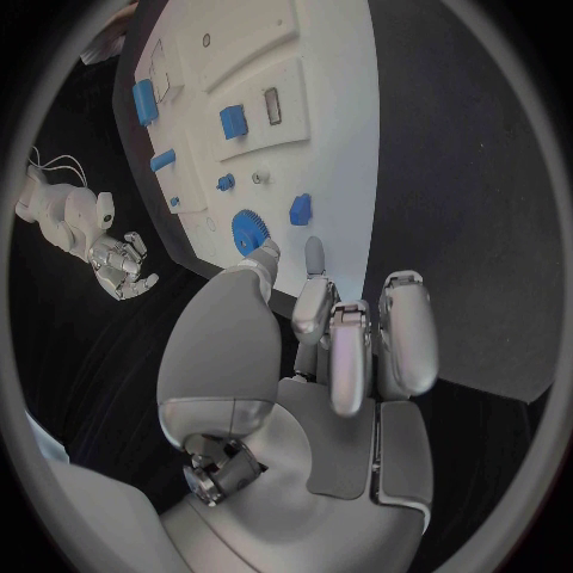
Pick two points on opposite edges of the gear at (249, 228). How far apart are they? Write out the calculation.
Actual span: about 4.7 cm
Edges: (234, 241), (261, 219)
Span in pixels = sqrt((261 - 234)^2 + (241 - 219)^2) = 35 px
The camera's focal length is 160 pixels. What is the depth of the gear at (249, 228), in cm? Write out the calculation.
Depth = focal length * actual span / span in pixels = 160 * 4.7 / 35 = 21.5 cm
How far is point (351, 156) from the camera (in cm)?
11.0
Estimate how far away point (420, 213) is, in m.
0.108
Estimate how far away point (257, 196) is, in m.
0.183
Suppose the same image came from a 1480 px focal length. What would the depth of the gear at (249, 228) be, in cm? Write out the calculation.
Depth = focal length * actual span / span in pixels = 1480 * 4.7 / 35 = 198.7 cm
